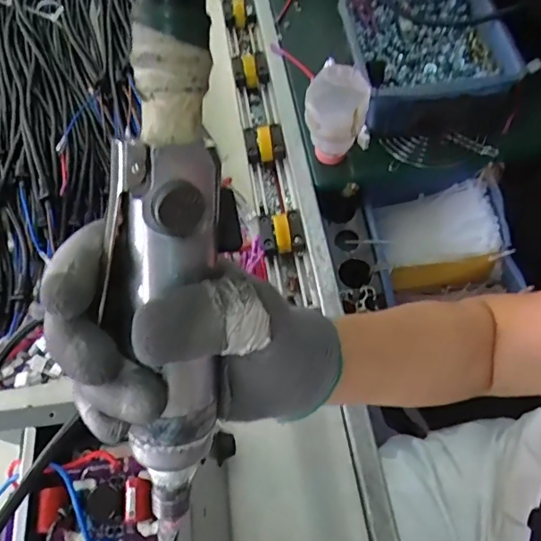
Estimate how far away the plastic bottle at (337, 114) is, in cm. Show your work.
Opposite edges: (343, 64), (325, 164)
Real span ≈ 11.4 cm
Span in pixels = √((343 − 325)² + (164 − 64)²) = 102 px
Focal length ≈ 510 px
Distance from the camera = focal length × real span / span in pixels = 510 × 11.4 / 102 = 57.0 cm
